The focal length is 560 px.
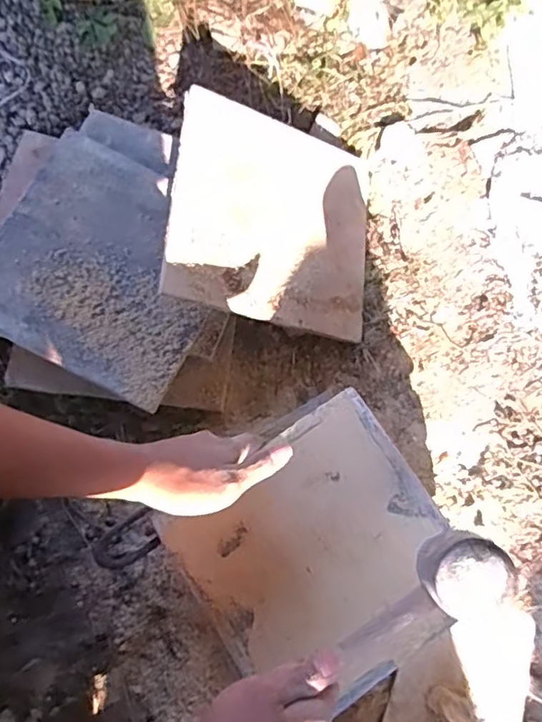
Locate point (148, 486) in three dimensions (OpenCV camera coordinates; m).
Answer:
(-0.089, 0.092, 0.408)

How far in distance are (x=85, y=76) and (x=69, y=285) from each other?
31.6 centimetres

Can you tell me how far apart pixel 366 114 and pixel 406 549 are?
0.553 meters

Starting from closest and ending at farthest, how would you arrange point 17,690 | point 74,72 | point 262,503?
point 262,503 → point 17,690 → point 74,72

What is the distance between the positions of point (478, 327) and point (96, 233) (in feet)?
1.558

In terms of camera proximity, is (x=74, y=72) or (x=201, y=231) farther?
(x=74, y=72)

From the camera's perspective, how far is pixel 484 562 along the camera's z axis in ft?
1.236

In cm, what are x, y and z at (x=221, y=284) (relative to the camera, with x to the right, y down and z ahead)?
(-5.3, -8.1, 59.6)

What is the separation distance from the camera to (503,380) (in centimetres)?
69.2

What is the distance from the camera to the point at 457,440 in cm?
67.1

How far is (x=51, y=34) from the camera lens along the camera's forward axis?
732 millimetres

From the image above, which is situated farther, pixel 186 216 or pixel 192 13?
pixel 192 13

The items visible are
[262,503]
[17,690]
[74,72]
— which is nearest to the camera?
[262,503]

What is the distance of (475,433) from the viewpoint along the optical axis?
2.210 ft

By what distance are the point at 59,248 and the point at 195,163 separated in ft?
0.582

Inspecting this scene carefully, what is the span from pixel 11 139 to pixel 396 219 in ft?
1.630

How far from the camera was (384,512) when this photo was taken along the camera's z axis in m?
0.515

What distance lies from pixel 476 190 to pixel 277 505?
0.498m

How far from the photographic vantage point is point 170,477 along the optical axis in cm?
41.6

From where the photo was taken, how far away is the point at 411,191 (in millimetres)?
739

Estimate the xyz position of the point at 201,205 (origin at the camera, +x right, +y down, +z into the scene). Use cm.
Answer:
(-7.5, -16.7, 60.1)

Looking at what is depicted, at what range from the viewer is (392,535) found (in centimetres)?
51.3

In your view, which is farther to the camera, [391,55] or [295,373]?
[391,55]
